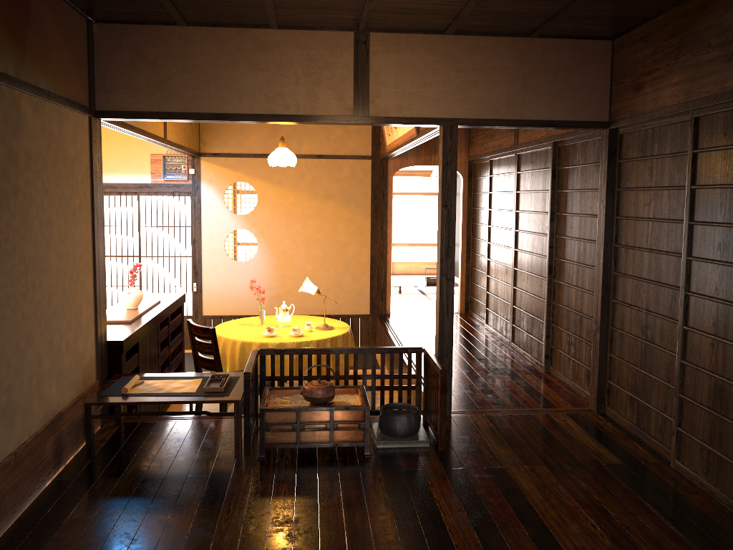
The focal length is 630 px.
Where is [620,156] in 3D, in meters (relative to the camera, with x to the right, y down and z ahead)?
(1.74, -0.68, 4.33)

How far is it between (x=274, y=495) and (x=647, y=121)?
310 cm

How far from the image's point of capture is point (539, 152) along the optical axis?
575cm

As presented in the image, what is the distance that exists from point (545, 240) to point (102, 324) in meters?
3.65

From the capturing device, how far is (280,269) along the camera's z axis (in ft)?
26.7

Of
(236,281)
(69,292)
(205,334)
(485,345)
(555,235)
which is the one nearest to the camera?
(69,292)

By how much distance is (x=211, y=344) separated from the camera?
16.0 feet

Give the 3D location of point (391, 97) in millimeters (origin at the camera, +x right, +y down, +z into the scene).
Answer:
(169, -1058, 4210)

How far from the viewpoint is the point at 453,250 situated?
4334 mm

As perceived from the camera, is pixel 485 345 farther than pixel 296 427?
Yes

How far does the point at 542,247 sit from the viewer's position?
223 inches

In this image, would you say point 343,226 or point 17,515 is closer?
point 17,515

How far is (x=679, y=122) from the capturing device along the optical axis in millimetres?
3620

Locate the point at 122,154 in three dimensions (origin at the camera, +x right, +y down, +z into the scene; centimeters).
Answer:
(-302, -126, 783)

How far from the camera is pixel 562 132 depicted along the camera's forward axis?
16.9 ft

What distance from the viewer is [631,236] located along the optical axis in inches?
165

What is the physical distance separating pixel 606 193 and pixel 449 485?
2.30m

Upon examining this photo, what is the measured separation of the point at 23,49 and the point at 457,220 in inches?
387

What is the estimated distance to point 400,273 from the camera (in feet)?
41.2

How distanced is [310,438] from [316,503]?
59cm

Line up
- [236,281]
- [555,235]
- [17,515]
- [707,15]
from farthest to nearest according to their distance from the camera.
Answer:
[236,281]
[555,235]
[707,15]
[17,515]

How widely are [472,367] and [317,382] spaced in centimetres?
222

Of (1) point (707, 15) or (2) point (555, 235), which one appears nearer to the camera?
(1) point (707, 15)
